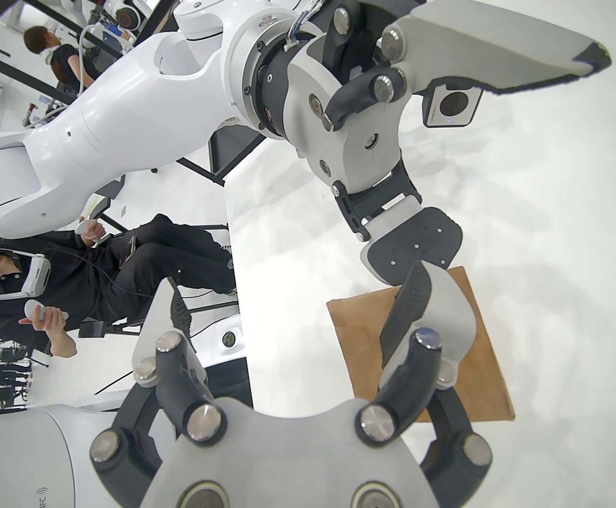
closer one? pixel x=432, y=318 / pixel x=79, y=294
Pixel x=432, y=318 is nearer the lens.
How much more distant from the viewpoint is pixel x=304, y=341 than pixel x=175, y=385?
Pixel x=304, y=341 is 206 millimetres farther back.
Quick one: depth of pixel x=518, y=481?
The depth is 146 millimetres.
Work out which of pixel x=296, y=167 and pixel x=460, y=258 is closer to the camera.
Closer: pixel x=460, y=258
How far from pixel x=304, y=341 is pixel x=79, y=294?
Estimated: 988 millimetres.
